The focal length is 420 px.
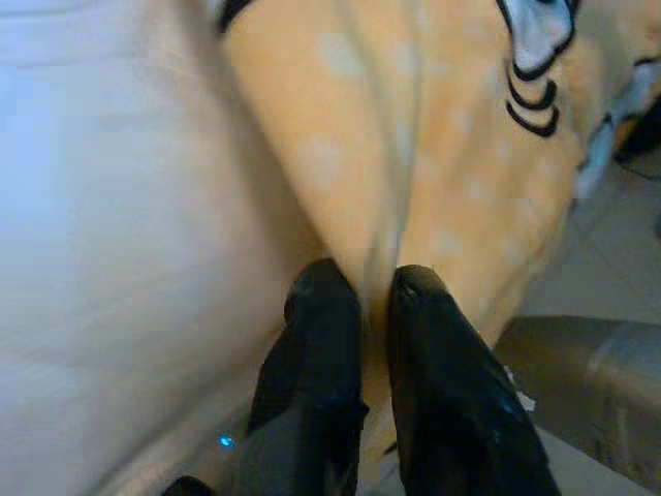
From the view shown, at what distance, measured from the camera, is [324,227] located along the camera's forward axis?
82 mm

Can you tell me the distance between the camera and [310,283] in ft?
0.26

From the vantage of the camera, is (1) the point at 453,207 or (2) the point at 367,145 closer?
(2) the point at 367,145

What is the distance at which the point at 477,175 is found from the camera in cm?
13.7

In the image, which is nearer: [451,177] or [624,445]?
[451,177]

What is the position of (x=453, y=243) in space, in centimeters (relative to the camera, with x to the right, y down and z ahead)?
(3.5, -0.2, 12.4)

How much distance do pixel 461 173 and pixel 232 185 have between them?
2.74 inches

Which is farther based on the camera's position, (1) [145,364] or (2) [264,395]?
(1) [145,364]

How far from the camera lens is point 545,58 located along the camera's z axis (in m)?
0.18

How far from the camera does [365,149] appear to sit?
0.267ft

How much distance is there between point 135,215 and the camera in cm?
10.2

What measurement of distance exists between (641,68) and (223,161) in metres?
0.34

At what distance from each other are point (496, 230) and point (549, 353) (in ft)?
0.79

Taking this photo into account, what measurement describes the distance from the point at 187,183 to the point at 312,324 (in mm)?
56

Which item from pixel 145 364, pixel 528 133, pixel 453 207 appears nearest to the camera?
pixel 145 364

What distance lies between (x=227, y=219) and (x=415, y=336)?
5.8 cm

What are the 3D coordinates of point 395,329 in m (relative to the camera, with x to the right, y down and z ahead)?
(0.011, 0.015, 0.079)

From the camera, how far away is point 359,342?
6.9cm

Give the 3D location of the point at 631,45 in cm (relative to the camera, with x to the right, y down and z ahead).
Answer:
(19.5, -13.4, 27.7)

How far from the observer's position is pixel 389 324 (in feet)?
0.27

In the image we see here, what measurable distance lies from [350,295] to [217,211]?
0.05 meters

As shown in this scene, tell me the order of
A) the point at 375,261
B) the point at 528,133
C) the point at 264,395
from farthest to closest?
the point at 528,133 → the point at 375,261 → the point at 264,395

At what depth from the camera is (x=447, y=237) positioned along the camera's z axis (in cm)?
12.2
